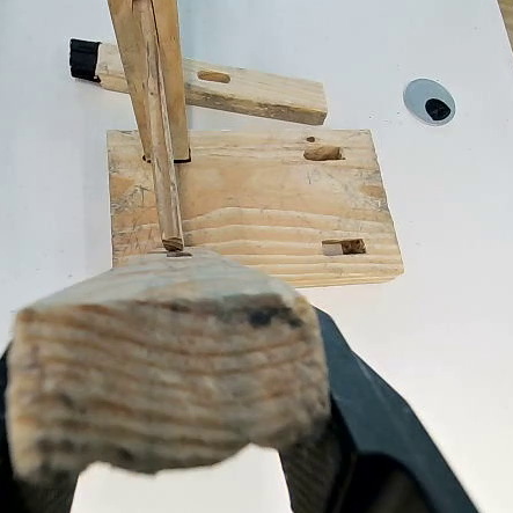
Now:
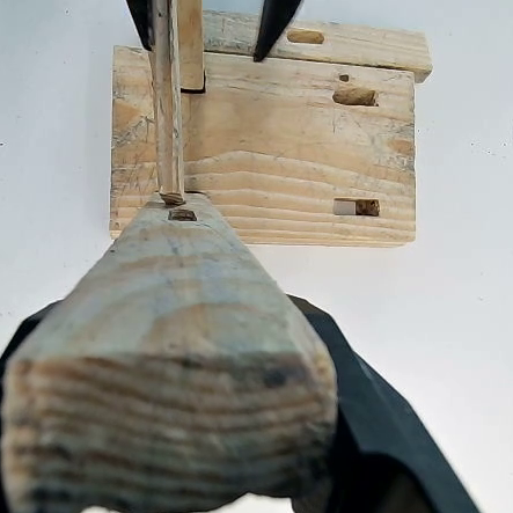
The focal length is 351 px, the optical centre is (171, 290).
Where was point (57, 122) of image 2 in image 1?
out of view
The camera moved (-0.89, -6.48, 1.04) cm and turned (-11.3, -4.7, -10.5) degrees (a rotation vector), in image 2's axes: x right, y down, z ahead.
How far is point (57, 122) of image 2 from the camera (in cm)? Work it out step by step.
Match in image 1: out of view, so can't triangulate
Estimated depth ≈ 26.5 cm
